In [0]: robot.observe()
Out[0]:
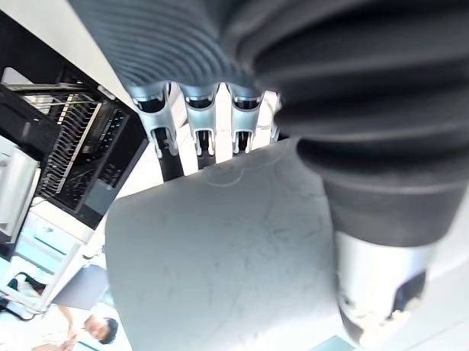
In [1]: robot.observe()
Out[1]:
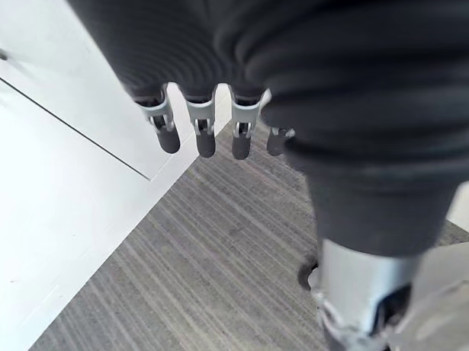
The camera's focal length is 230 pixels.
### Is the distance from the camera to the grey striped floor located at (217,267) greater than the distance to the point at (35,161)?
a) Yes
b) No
a

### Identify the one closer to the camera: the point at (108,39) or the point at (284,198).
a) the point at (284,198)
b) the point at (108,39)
b

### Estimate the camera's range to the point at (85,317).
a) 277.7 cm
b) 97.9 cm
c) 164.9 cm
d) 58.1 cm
d

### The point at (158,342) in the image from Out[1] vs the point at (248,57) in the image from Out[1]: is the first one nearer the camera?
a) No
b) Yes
a

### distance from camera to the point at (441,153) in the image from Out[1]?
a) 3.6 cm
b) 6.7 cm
a

